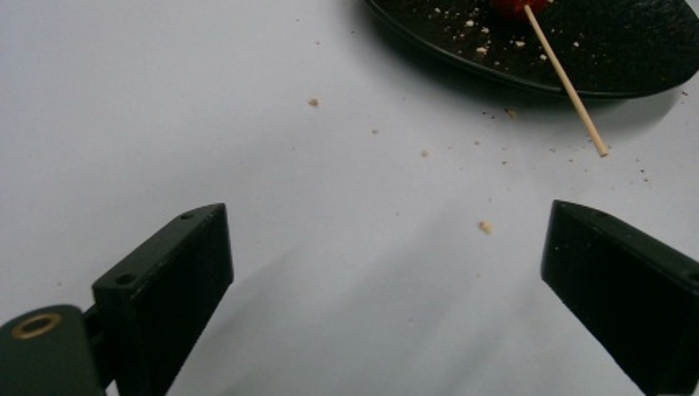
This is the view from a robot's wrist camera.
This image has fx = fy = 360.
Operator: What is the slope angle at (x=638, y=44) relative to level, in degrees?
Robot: 15
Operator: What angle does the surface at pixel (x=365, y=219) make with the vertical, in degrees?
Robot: 90
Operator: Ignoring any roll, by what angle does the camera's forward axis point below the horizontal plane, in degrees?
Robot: 56
